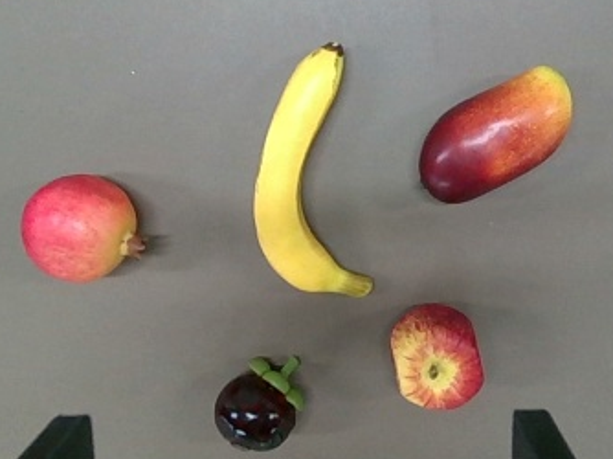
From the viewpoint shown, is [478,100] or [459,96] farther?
[459,96]

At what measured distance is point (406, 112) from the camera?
1.713 feet

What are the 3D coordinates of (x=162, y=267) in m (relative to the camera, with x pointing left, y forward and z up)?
(0.112, 0.570, -0.028)

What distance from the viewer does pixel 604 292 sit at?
1.776 feet

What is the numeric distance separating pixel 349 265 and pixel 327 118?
11.5 centimetres

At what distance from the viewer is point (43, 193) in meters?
0.505

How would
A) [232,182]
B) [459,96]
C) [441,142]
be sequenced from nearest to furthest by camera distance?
[441,142] → [459,96] → [232,182]

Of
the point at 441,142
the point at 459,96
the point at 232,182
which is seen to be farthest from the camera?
the point at 232,182

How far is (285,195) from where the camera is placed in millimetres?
512

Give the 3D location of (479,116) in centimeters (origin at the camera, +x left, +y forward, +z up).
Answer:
(-11.7, 46.7, 7.6)

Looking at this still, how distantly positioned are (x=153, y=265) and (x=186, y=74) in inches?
5.97

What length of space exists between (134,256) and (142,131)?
94 millimetres

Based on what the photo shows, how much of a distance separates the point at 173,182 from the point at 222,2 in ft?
0.464

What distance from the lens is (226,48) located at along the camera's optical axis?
52.3 centimetres

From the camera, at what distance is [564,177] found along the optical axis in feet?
1.714

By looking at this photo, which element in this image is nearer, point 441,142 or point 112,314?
point 441,142

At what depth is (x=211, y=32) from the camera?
0.521m

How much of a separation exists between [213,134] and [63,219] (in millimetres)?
123

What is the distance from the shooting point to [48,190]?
507 mm

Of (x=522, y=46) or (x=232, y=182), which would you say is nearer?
(x=522, y=46)

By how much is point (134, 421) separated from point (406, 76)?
13.93 inches

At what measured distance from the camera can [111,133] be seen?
547 millimetres

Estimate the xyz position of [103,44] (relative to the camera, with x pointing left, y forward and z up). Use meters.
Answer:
(0.151, 0.531, 0.138)
